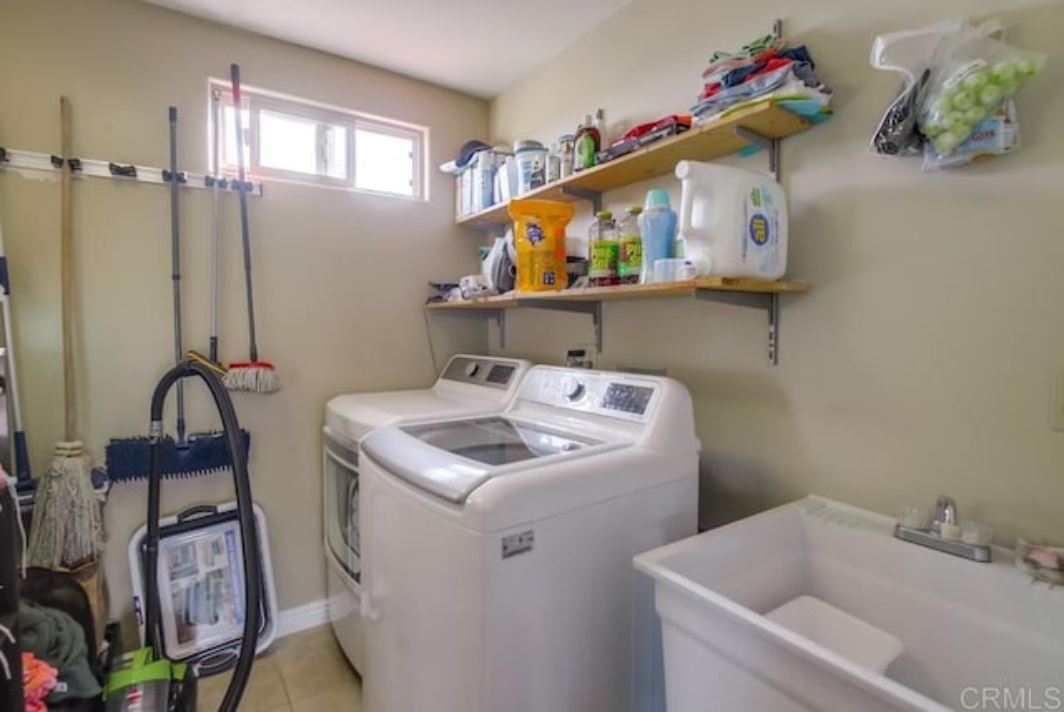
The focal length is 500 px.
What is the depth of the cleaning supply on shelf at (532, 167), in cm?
204.1
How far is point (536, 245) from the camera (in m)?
1.738
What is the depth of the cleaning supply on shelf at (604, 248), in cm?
155.6
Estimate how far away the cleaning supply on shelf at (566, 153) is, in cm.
187.9
